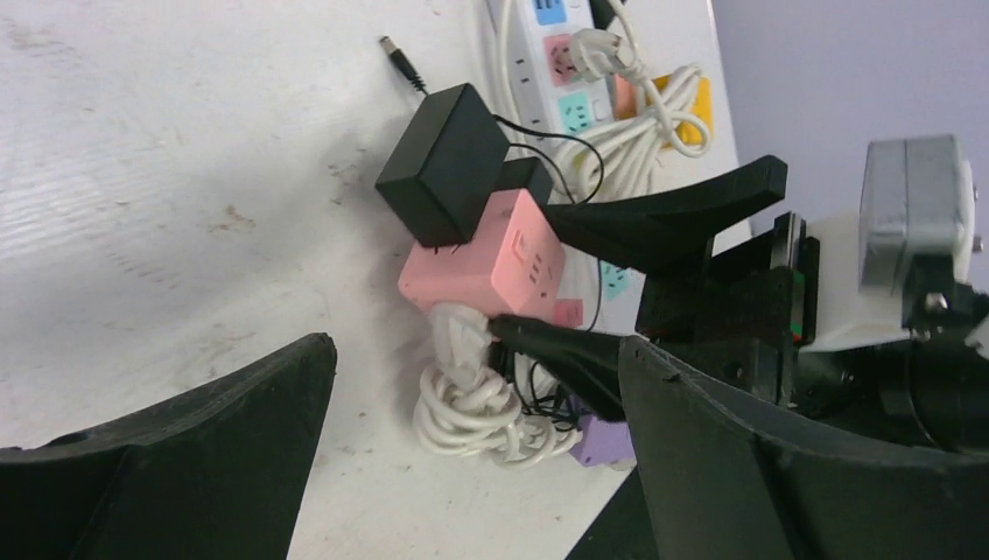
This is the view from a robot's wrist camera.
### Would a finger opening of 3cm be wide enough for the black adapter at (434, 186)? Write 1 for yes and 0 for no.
0

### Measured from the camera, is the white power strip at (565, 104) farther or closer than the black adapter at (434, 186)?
Farther

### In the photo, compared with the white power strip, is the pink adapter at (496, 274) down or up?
Down

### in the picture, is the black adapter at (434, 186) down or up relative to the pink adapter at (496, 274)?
Up

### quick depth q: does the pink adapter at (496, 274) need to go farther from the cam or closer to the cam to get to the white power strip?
Farther

